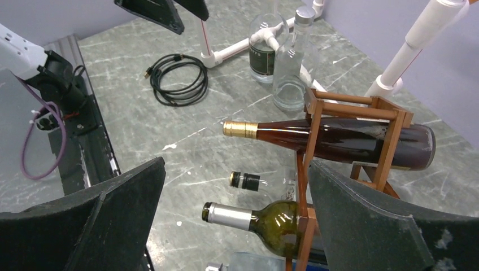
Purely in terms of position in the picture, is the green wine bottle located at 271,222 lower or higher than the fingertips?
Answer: In the picture, the green wine bottle located at 271,222 appears lower than the fingertips.
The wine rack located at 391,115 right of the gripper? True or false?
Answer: True
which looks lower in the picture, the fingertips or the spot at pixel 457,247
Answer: In the picture, the spot at pixel 457,247 appears lower than the fingertips.
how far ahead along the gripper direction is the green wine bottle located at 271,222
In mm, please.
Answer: Around 37 mm forward.
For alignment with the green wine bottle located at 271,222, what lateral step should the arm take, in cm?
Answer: My estimate is 4.3 cm to the right.
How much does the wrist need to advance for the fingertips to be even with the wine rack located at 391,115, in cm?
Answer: Approx. 14.4 cm.
